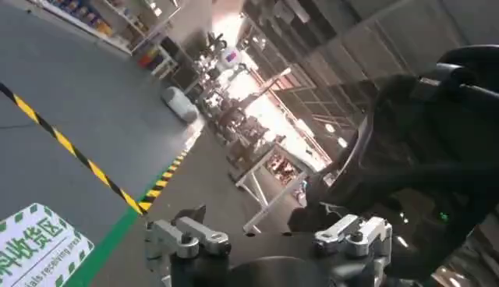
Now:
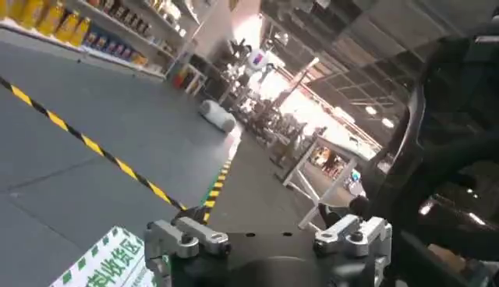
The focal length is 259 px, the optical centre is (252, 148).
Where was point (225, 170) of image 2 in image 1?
[178, 161]
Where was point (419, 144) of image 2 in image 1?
[361, 166]
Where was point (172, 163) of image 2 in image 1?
[121, 144]
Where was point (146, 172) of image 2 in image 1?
[87, 149]
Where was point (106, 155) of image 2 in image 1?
[42, 123]
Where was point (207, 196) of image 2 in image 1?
[153, 185]
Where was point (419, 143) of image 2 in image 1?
[361, 165]
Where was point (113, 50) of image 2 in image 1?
[74, 10]
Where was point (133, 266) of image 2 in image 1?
[49, 249]
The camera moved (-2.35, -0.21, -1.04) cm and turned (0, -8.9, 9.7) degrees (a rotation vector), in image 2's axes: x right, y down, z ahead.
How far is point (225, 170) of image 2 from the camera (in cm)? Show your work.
In image 1: (178, 161)
Lens distortion: small
Corrected for the turn = (178, 161) rotated by (0, 8.9, -9.7) degrees = (223, 169)
Disparity in x = 223 - 225 = -2 px, too small to triangulate
Estimated depth: about 243.2 cm
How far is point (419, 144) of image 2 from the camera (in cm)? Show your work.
In image 1: (361, 166)
Lens distortion: small
Corrected for the turn = (361, 166) rotated by (0, 8.9, -9.7) degrees = (414, 144)
Disparity in x = 414 - 419 = -5 px, too small to triangulate
Estimated depth: about 66.1 cm
